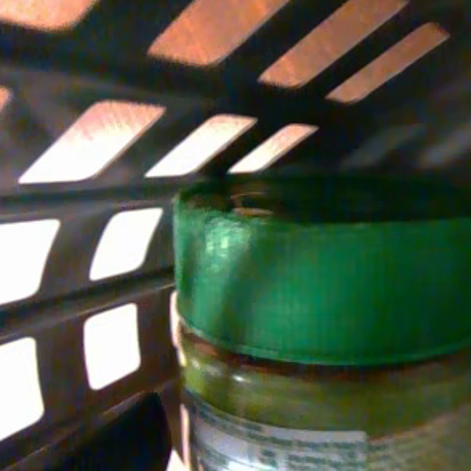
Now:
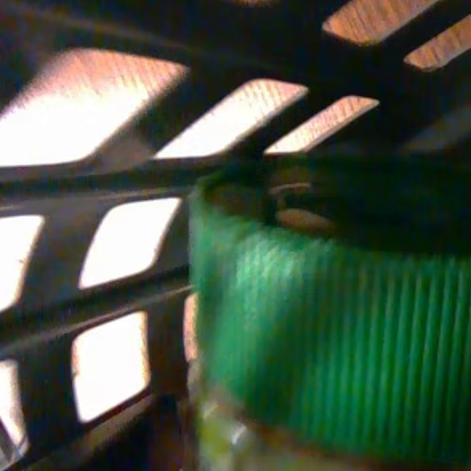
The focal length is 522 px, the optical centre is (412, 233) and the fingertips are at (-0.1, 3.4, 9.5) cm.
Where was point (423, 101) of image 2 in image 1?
[352, 127]
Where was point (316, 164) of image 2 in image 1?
[269, 179]
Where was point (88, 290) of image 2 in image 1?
[94, 283]
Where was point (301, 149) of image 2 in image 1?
[258, 169]
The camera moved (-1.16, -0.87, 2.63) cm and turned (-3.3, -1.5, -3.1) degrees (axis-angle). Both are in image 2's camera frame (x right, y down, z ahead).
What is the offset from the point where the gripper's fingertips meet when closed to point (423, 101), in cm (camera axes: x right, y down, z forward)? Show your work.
In image 1: (352, 127)
Lens distortion: small
Corrected for the turn = (352, 127) rotated by (3.3, 1.5, 3.1) degrees = (372, 93)
Parallax in x = 372 − 423 = -51 px
Pixels from centre = 372 − 412 = -40 px
Depth = (focal length × move right − pixels from centre × move ahead) ÷ parallax = (522 × (-1.16) − (-40) × 2.63) ÷ (-51) = (-605.52 − (-105.2)) ÷ (-51) = -500.32 ÷ (-51) = 9.8 cm
Right of the camera = (x − centre x) × depth ÷ focal length = (423 − 412) × 9.8 ÷ 522 = 0.2 cm
Down from the camera = (y − centre y) × depth ÷ focal length = (101 − 233) × 9.8 ÷ 522 = -2.5 cm
From the fingertips = (right, down, depth) − fingertips = (0.2, -2.5, 9.8) − (-0.1, 3.4, 9.5) = (0.3, -5.9, 0.3) cm
Is that point where the fingertips would close? no
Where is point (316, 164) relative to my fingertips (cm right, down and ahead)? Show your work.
In image 1: (269, 179)
Lens distortion: small
Corrected for the turn = (269, 179) rotated by (3.3, 1.5, 3.1) degrees = (286, 142)
Parallax in x = 286 − 316 = -30 px
Pixels from centre = 286 − 412 = -126 px
Depth = (focal length × move right − pixels from centre × move ahead) ÷ parallax = (522 × (-1.16) − (-126) × 2.63) ÷ (-30) = (-605.52 − (-331.38)) ÷ (-30) = -274.14 ÷ (-30) = 9.1 cm
Right of the camera = (x − centre x) × depth ÷ focal length = (316 − 412) × 9.1 ÷ 522 = -1.7 cm
Down from the camera = (y − centre y) × depth ÷ focal length = (164 − 233) × 9.1 ÷ 522 = -1.2 cm
From the fingertips = (right, down, depth) − fingertips = (-1.7, -1.2, 9.1) − (-0.1, 3.4, 9.5) = (-1.6, -4.6, -0.4) cm
Is that point where the fingertips would close? no
